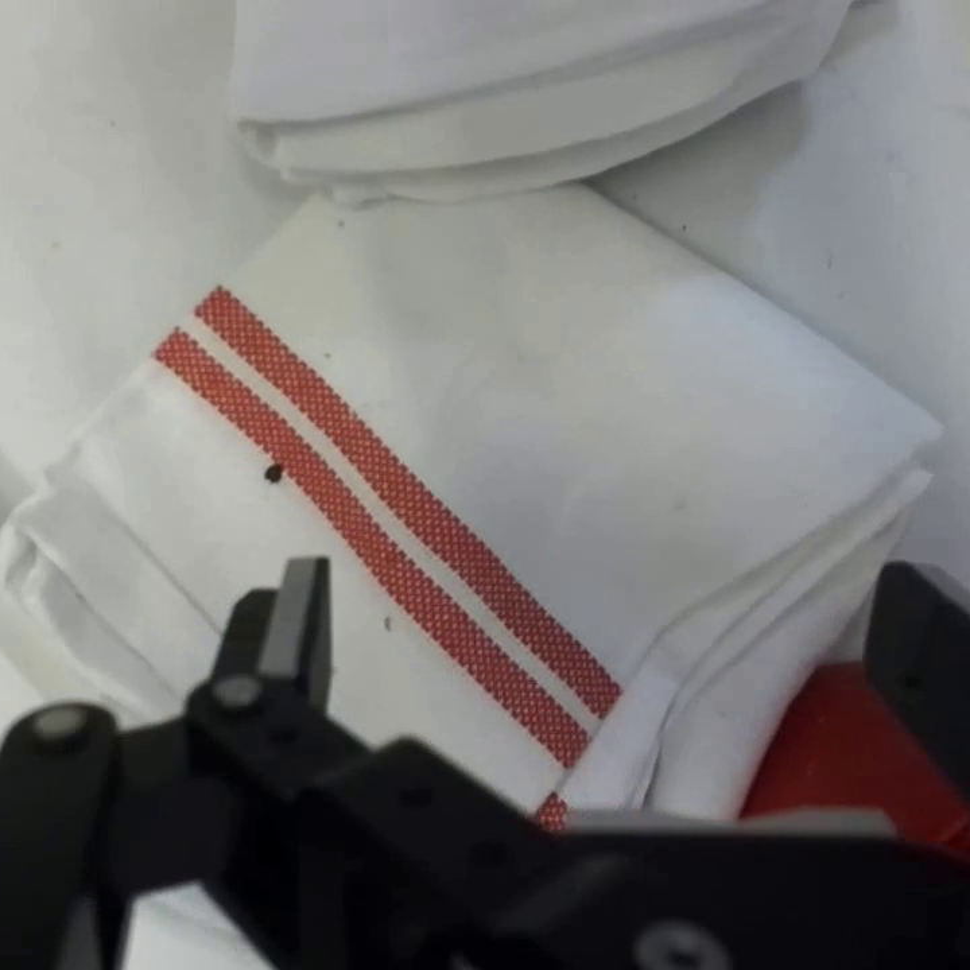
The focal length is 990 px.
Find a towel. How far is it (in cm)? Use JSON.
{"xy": [442, 103], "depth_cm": 19.5}
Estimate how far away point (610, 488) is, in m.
0.237
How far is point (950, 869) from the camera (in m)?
0.089
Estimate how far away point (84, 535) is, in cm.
24.2
